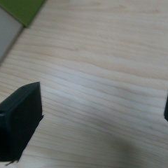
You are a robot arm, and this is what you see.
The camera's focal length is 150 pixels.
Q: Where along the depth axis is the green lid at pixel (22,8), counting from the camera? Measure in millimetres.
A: Roughly 193 millimetres
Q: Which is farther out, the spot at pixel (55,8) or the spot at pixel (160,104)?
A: The spot at pixel (55,8)
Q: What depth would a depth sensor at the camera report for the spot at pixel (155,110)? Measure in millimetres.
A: Roughly 142 millimetres
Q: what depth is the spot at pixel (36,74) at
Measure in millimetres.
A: Roughly 174 millimetres
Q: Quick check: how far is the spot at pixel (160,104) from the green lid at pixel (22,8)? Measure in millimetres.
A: Roughly 196 millimetres
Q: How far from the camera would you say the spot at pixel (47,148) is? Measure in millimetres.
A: Roughly 134 millimetres
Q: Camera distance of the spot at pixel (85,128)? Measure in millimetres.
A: Roughly 140 millimetres
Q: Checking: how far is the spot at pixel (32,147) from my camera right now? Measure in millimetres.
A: Roughly 136 millimetres
